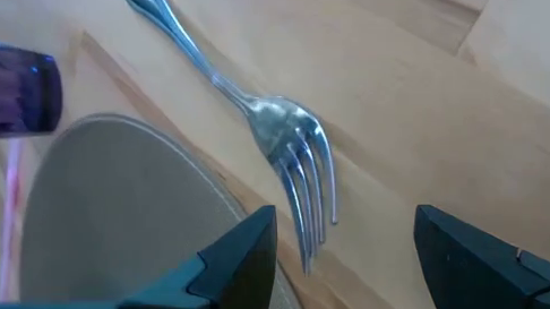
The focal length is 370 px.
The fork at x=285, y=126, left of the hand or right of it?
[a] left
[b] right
[a] left
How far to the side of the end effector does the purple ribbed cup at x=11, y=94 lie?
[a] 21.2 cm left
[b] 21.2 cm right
[a] 21.2 cm left
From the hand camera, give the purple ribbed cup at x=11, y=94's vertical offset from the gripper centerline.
1.3 cm up
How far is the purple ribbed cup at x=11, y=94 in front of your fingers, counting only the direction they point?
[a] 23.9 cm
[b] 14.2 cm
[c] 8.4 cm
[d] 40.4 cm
[b] 14.2 cm
